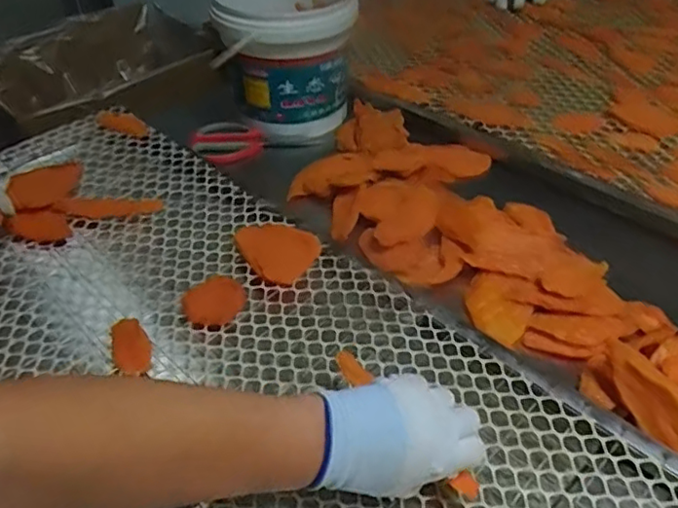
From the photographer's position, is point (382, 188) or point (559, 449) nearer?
point (559, 449)

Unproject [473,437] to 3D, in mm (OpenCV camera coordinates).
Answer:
(101, 138, 454)

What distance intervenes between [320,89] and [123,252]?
1.116 ft

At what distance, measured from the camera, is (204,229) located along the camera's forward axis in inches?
27.60

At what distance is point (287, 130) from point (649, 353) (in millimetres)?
530

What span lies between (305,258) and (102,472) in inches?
14.55

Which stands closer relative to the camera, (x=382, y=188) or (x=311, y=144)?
(x=382, y=188)

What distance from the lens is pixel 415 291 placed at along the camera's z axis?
24.53 inches

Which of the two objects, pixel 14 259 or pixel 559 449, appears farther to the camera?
pixel 14 259

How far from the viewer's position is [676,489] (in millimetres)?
456

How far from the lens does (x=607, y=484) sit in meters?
0.464

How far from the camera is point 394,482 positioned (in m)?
0.416

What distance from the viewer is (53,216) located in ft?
2.343

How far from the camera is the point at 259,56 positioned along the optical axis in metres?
0.775

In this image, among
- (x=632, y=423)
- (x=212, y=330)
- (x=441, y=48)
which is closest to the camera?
(x=632, y=423)

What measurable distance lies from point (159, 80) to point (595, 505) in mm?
964

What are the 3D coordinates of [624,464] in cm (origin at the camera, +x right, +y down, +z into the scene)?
(22.4, 16.5, 47.3)

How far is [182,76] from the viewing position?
3.520 ft

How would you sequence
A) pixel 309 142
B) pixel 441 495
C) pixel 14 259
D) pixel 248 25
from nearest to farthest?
pixel 441 495 → pixel 14 259 → pixel 248 25 → pixel 309 142

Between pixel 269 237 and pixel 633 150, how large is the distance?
491 millimetres

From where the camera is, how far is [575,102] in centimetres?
86.9

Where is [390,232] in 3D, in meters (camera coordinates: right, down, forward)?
(0.057, -0.024, 0.673)

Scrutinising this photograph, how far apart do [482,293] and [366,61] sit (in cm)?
49.6
